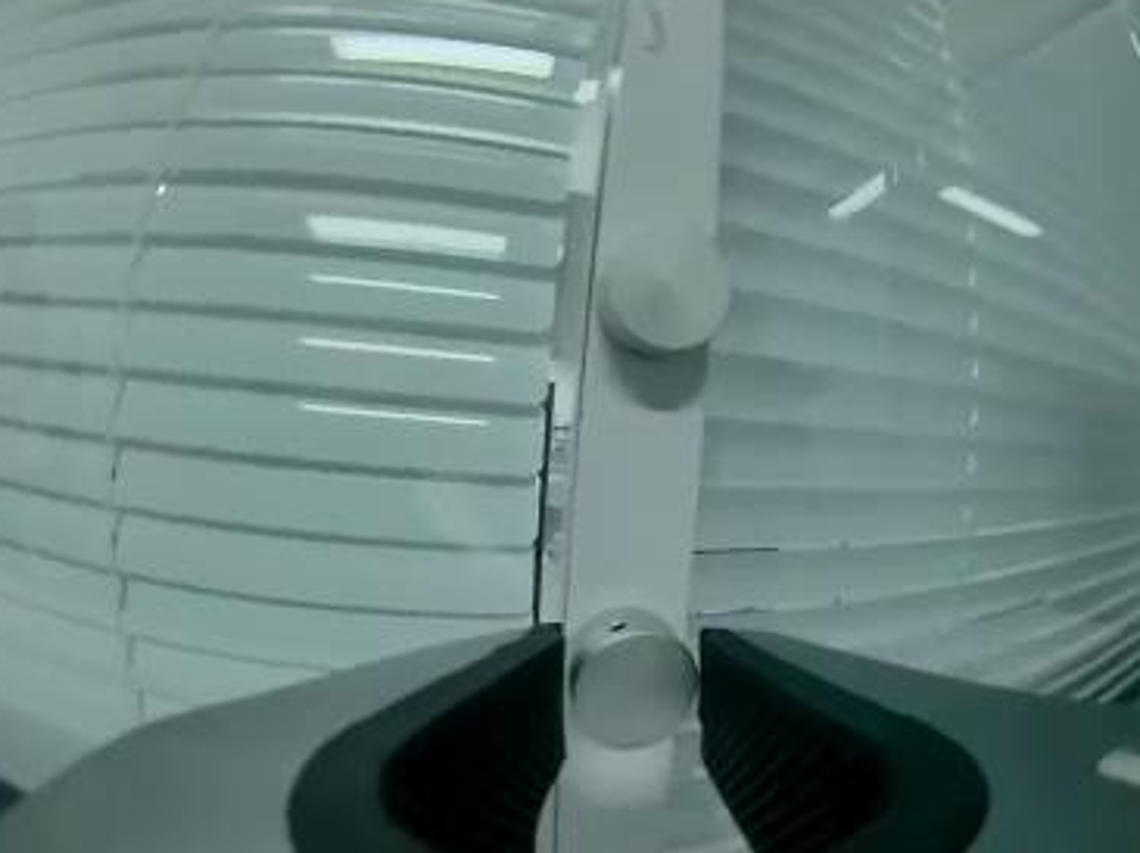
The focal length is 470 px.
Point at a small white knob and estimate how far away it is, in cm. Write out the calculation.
Pixel: (668, 291)
Edges: (602, 291), (727, 291)
Size in pixels = 727 - 602 = 125 px
Physical size ≈ 2.9 cm
Depth = focal length * physical size / size in pixels = 470 * 2.9 / 125 = 10.9 cm
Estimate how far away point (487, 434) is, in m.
0.133
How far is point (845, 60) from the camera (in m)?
0.169
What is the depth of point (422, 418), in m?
0.128
